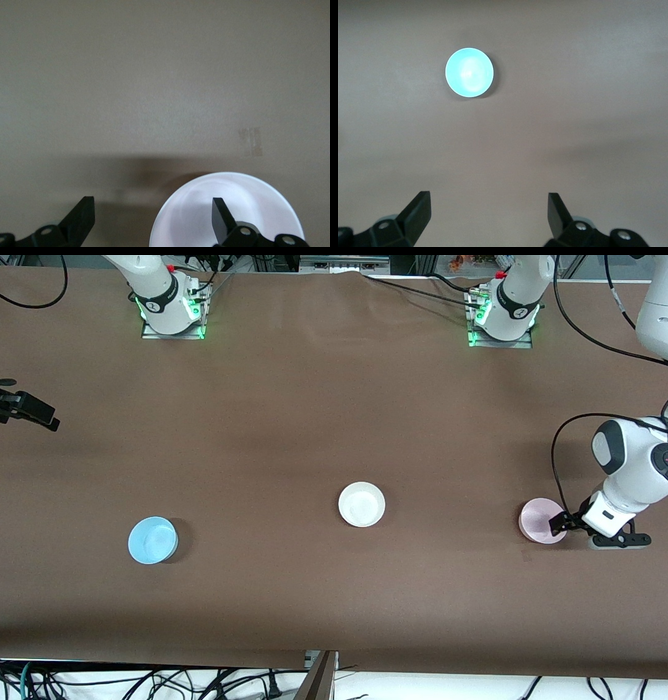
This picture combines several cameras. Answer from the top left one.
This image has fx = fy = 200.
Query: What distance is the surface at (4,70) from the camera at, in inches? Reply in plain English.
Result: Roughly 8.1 inches.
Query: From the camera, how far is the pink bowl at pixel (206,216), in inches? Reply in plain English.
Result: About 7.5 inches from the camera.
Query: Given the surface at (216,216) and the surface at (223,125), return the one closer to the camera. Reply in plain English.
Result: Closer: the surface at (216,216)
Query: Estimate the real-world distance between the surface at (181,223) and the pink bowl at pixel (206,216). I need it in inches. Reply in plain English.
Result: Around 1.0 inches.
